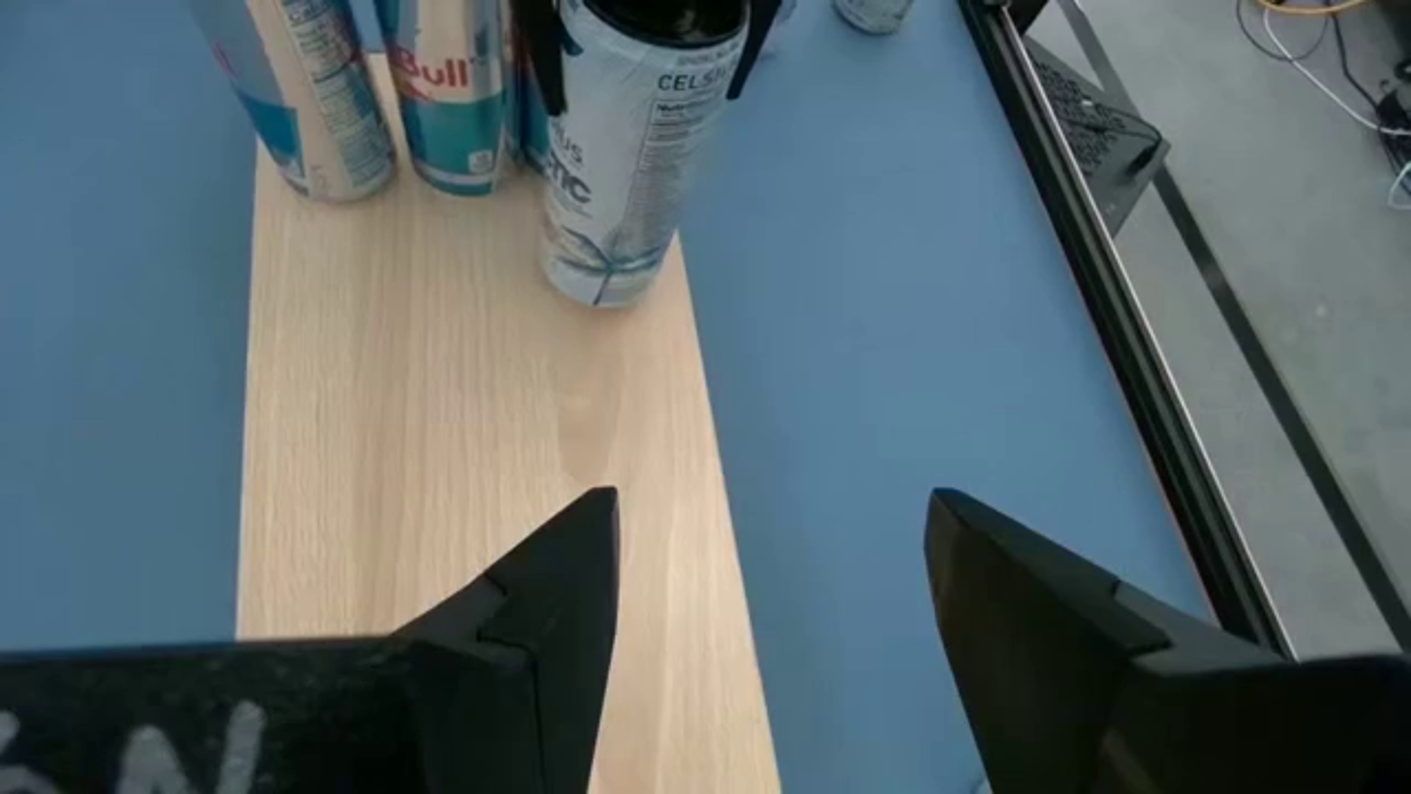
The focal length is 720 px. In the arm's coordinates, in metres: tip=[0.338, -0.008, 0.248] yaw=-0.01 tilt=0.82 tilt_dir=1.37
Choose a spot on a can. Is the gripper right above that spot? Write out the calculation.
Can: pixel (287, 47)
Going straight down, the gripper lands at: (640, 660)
Error right in the image ≈ -0.145 m
Error up in the image ≈ 0.189 m
Image right, in the arm's axes = (cos(yaw), sin(yaw)) = (cos(-0.01), sin(-0.01)) = (1.000, -0.010)
Image up, in the arm's axes = (-sin(yaw), cos(yaw)) = (0.010, 1.000)
Move = error right × image right + error up × image up = -0.145 × (1.000, -0.010) + 0.189 × (0.010, 1.000) = (-0.143, 0.190) m
Target = tip + move = (0.338, -0.008) + (-0.143, 0.190) = (0.195, 0.182) m
Distance to move = √((-0.143)² + 0.190²) = 0.238 m
Lined up (within 0.02 m)? 0.238 ≥ 0.02, so no
